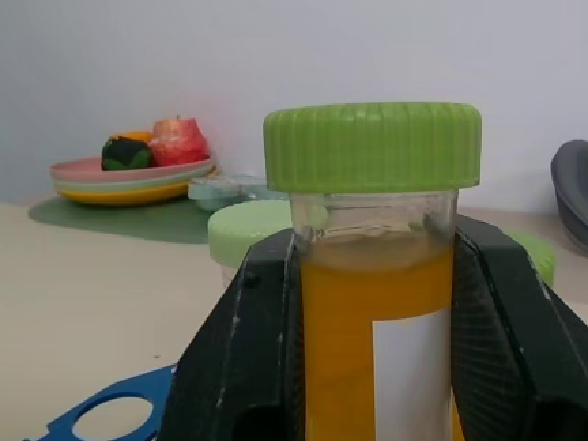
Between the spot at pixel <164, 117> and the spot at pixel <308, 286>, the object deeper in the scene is the spot at pixel <164, 117>.
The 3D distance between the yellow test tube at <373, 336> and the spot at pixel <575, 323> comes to 1.0 in.
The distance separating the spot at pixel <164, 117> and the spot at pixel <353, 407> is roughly 29.4 in.
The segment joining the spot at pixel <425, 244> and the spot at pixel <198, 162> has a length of 24.8 in.
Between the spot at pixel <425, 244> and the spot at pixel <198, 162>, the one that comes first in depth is the spot at pixel <425, 244>.
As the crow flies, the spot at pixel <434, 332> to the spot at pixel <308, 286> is 0.8 in.
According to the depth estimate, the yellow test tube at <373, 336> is 3.0 in from the camera.
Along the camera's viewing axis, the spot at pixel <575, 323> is 2.5 in out.
